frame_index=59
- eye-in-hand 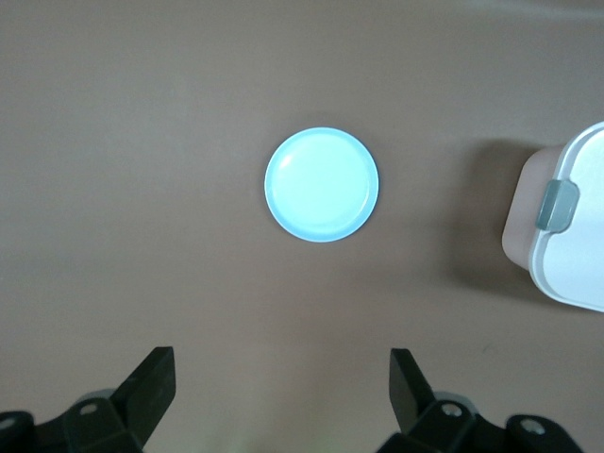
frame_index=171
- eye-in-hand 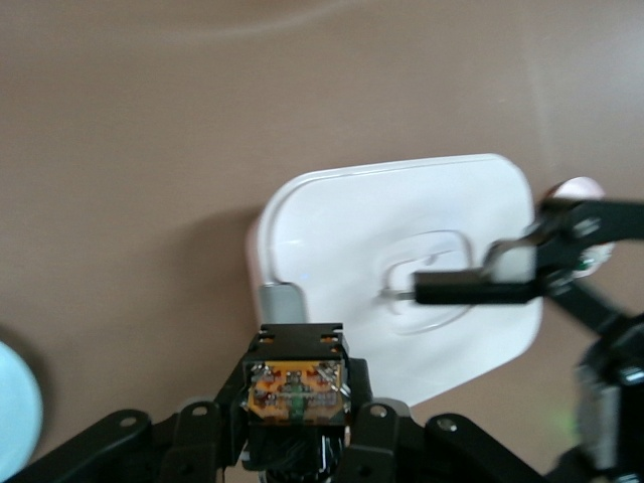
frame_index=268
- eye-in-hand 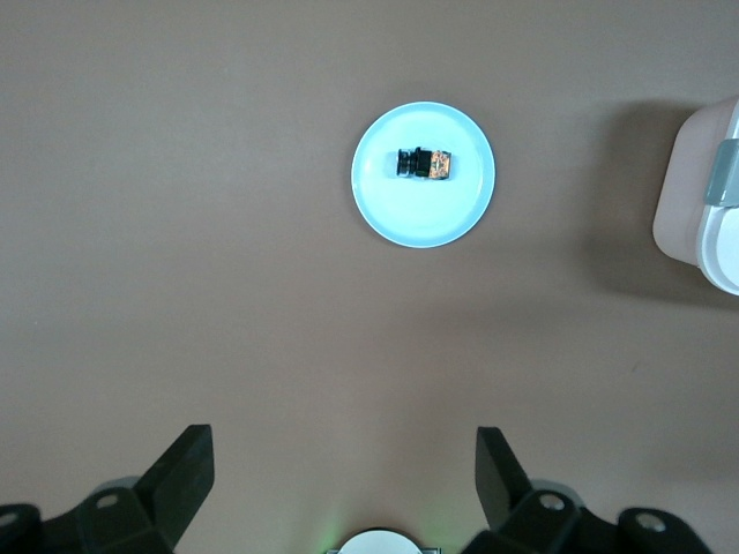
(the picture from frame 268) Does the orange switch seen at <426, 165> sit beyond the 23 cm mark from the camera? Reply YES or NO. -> YES
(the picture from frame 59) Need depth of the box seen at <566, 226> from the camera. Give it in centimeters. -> about 45.7 cm
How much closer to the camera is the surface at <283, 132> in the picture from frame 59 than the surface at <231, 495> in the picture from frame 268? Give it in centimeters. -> 10.6 cm
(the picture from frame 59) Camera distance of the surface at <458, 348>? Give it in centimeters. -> about 65.1 cm
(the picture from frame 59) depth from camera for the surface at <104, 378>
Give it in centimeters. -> about 68.7 cm
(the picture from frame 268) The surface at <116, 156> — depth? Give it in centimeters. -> about 60.9 cm
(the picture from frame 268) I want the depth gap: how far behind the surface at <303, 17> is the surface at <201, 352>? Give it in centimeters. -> about 9.8 cm
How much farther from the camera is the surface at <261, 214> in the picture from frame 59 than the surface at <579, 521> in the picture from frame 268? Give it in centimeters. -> 52.9 cm
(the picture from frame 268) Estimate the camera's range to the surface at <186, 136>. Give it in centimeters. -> about 60.0 cm
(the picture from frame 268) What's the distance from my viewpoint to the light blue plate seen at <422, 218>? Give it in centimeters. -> about 60.5 cm
